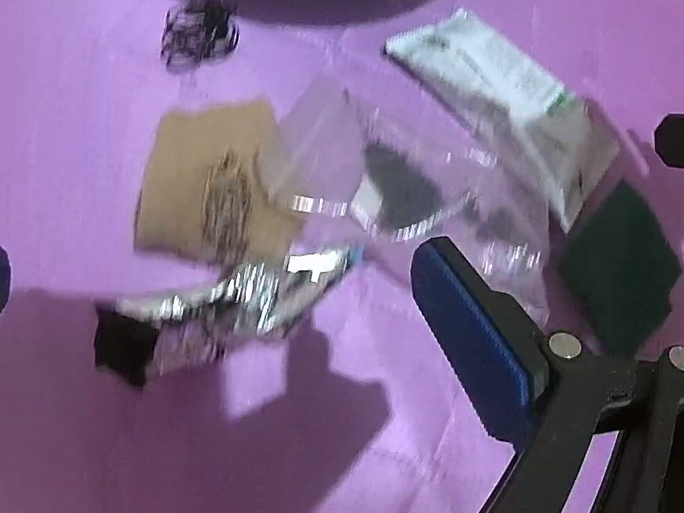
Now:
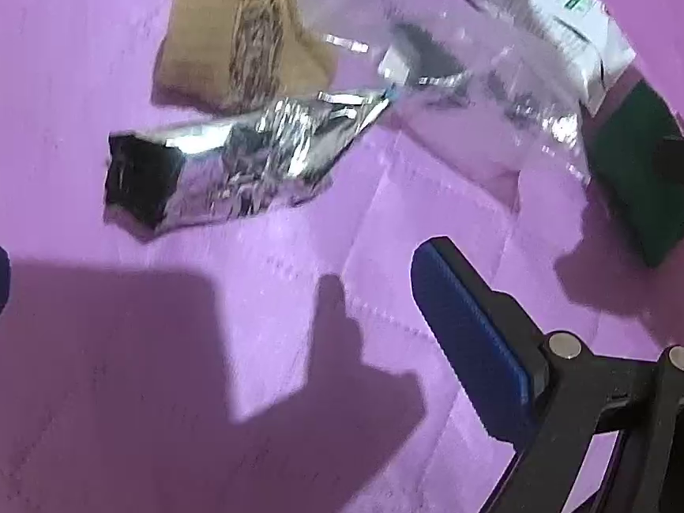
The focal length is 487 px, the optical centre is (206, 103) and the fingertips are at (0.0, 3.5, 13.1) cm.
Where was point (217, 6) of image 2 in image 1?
[187, 176]
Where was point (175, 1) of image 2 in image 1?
[149, 165]
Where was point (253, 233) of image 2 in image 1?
[230, 372]
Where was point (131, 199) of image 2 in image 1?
[117, 364]
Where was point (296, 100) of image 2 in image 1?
[264, 264]
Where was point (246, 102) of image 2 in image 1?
[220, 257]
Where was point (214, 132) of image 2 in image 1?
[186, 300]
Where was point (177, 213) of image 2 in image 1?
[158, 368]
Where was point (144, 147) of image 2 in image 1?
[124, 321]
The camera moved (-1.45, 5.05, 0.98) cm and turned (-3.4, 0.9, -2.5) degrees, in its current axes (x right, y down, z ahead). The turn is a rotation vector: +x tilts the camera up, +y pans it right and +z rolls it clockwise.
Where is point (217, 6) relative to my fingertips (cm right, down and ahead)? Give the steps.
Same point in image 1: (187, 176)
Lens distortion: small
Without the rotation = (187, 176) rotated by (3.4, -0.9, 2.5) degrees = (177, 146)
Parallax in y = 146 - 6 = 140 px
Pixels from centre = 146 - 103 = 43 px
Depth = (focal length * move down - pixels from centre * move ahead) / parallax = (487 * 5.05 - 43 * 0.98) / 140 = (2459.35 - 42.14) / 140 = 2417.21 / 140 = 17.3 cm
Right of the camera = (x - centre x) * depth / focal length = (217 - 206) * 17.3 / 487 = 0.4 cm
Down from the camera = (y - centre y) * depth / focal length = (6 - 103) * 17.3 / 487 = -3.4 cm
From the fingertips = (right, down, depth) - fingertips = (0.4, -3.4, 17.3) - (0.0, 3.5, 13.1) = (0.4, -6.9, 4.2) cm
Would closing now pinch that exact spot? no
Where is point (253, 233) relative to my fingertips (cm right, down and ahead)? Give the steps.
Same point in image 1: (230, 372)
Lens distortion: too large to triangulate
Depth by eye ≈ 16.7 cm
Right of the camera ≈ 1.7 cm
Down from the camera ≈ 4.6 cm
From the fingertips = (right, down, depth) - fingertips = (1.7, 4.6, 16.7) - (0.0, 3.5, 13.1) = (1.7, 1.1, 3.6) cm
Would closing now pinch that exact spot? no
